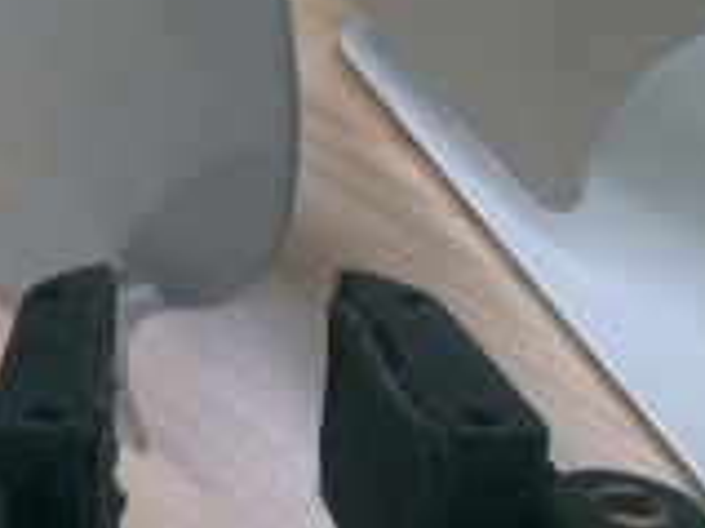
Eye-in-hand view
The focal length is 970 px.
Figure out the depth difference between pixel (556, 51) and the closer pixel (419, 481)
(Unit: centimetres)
11.1 centimetres farther.
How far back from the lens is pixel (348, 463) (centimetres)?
It's 9.6 centimetres away.
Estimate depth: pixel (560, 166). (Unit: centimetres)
20.3 centimetres or so.
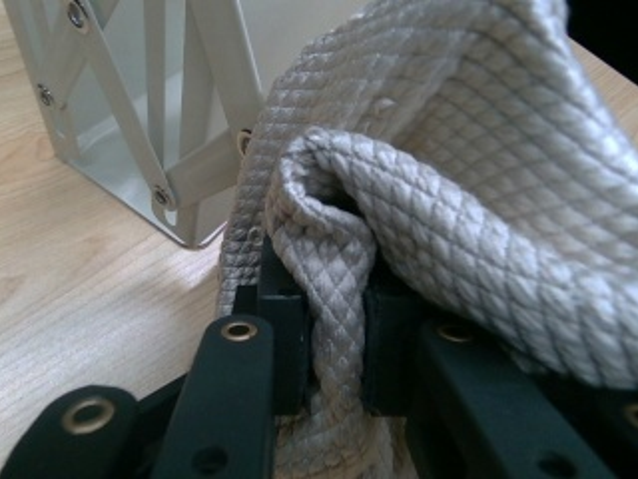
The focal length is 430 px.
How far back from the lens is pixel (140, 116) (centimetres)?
It's 14.5 centimetres away.
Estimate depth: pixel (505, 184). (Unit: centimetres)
7.3 centimetres or so.
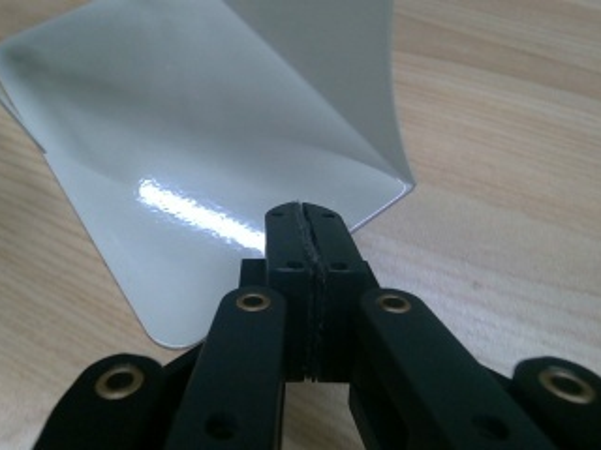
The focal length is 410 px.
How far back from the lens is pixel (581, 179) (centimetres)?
It's 13.1 centimetres away.
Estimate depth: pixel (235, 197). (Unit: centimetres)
10.6 centimetres or so.
